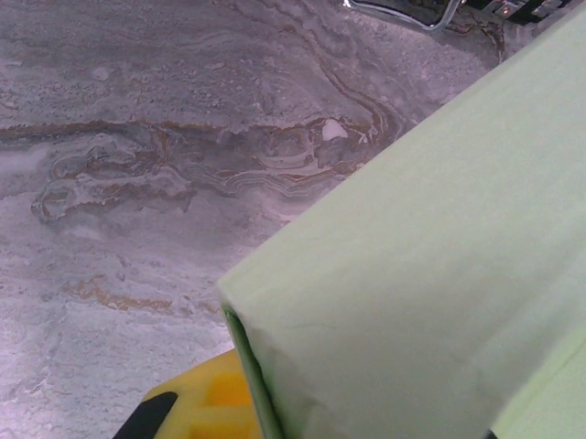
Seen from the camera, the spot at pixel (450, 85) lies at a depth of 32.9 centimeters.
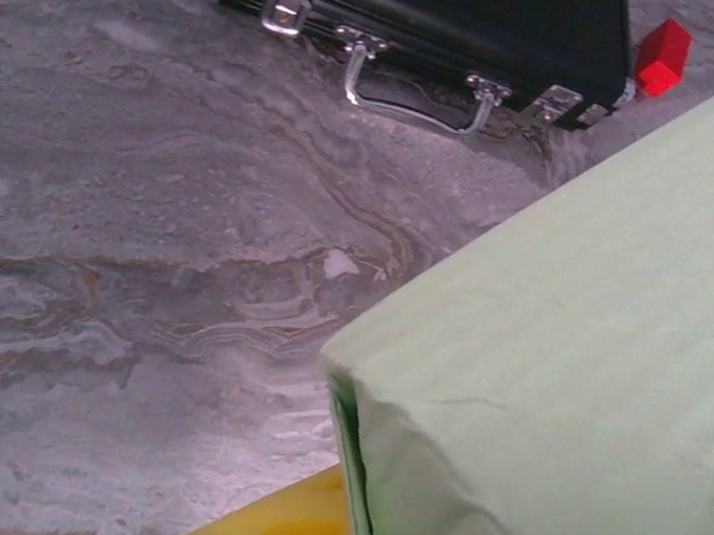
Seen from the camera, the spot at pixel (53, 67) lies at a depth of 31.2 centimeters.
